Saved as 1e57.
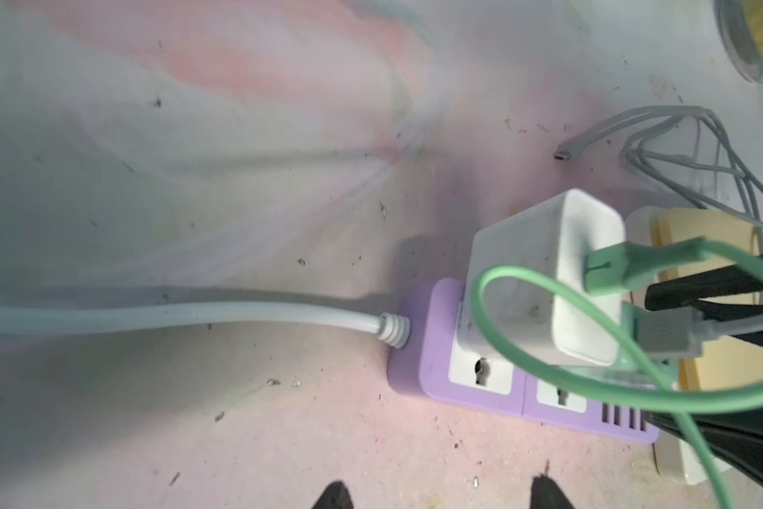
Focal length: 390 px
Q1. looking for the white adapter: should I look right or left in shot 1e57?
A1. right

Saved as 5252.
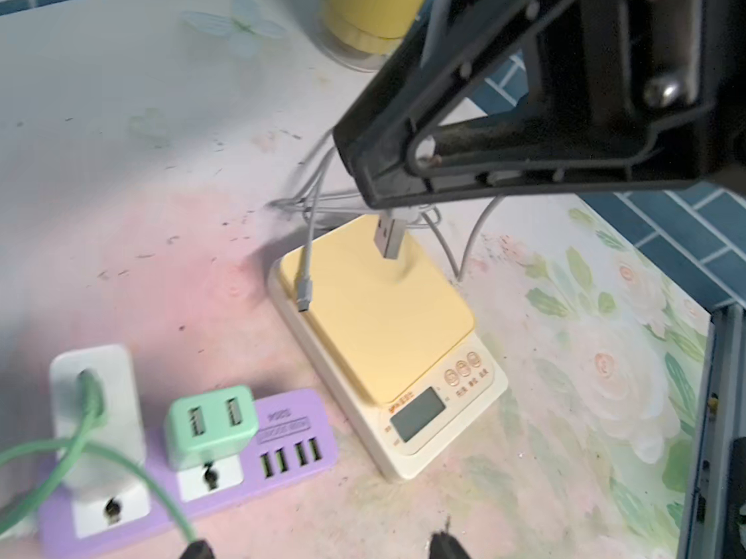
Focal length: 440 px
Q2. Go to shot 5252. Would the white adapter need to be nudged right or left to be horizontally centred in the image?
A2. right

